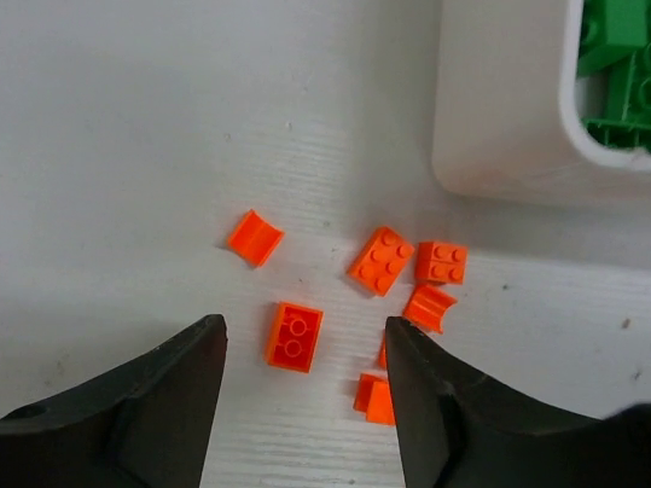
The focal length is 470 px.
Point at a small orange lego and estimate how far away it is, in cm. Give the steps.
Pixel: (388, 253)
Edge pixels: (364, 286), (399, 235)
Span in pixels = √((399 - 364)² + (286 - 235)²) = 62 px
True span ≈ 2.5 cm
Distance = focal length × true span / span in pixels = 470 × 2.5 / 62 = 19.0 cm
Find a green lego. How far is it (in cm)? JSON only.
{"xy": [612, 33], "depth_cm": 18.0}
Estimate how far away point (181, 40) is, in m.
0.172
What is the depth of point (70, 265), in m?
0.165
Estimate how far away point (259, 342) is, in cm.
18.2
